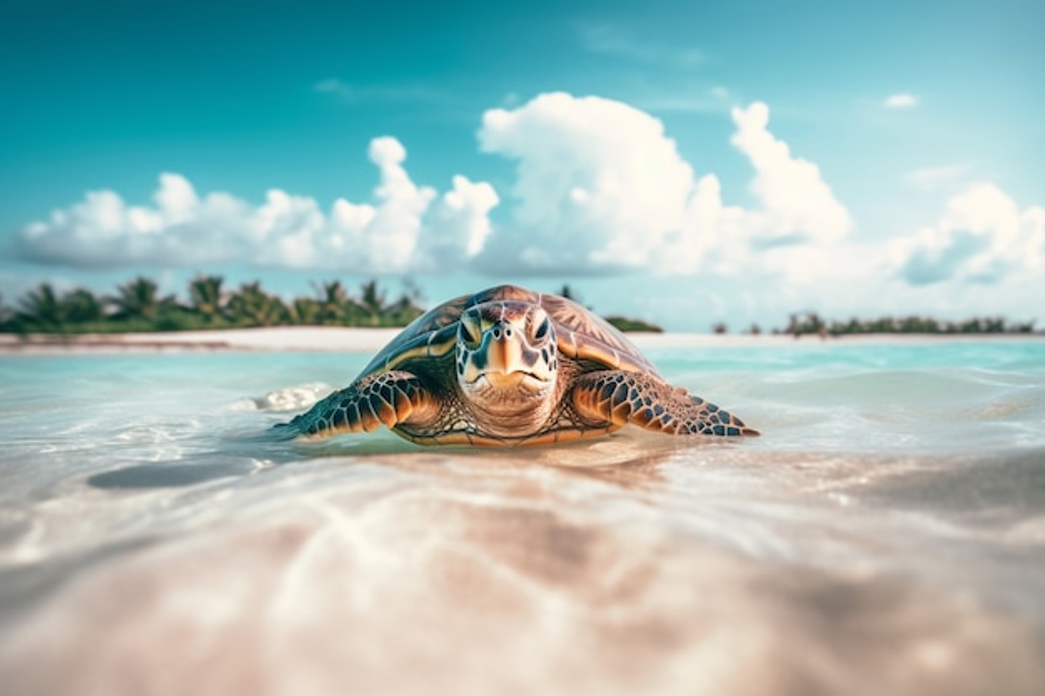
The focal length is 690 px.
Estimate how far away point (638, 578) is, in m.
0.64
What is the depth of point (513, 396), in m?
1.24
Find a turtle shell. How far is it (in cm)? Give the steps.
Location: (561, 312)
Edges: (381, 349), (655, 369)
Size in pixels = sqrt((655 - 381)**2 + (369 - 349)**2) = 275 px
Physical size ~ 61.7 cm
Distance from the camera = focal length * physical size / size in pixels = 690 * 61.7 / 275 = 154.8 cm
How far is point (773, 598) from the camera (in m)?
0.62
